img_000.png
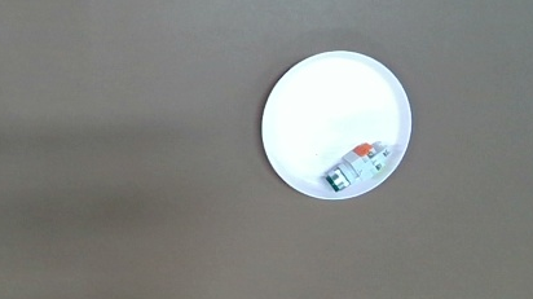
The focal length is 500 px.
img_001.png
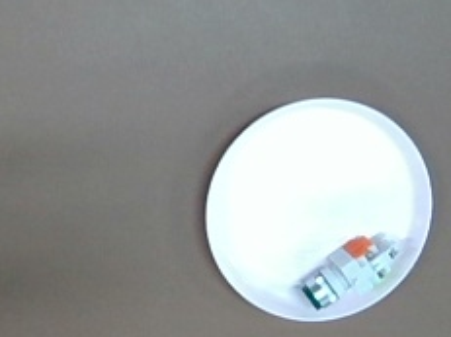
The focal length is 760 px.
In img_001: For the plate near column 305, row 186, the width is 0.187 meters.
